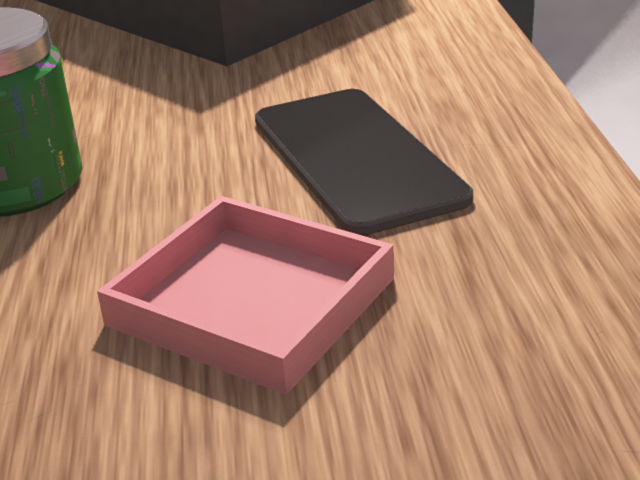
- How far is the tray at pixel column 249, row 291 from where the picture was taken? [cm]
- 49.8 cm.
- Estimate the distance from the camera to the phone at pixel column 362, row 162. [cm]
- 59.1 cm.
- What is the true 3D distance from the phone at pixel column 362, row 162 to the spot at column 38, row 75? [cm]
- 18.6 cm.
- Of the spot at column 51, row 29 and the spot at column 259, row 135, which one is farther from the camera?
- The spot at column 51, row 29.
- Given the spot at column 631, row 401 and the spot at column 242, row 188, return the one farther from the camera.
- The spot at column 242, row 188.
- Tell me how far into the scene the spot at column 348, row 213 sits, measured from the camera. [cm]
- 54.4 cm.
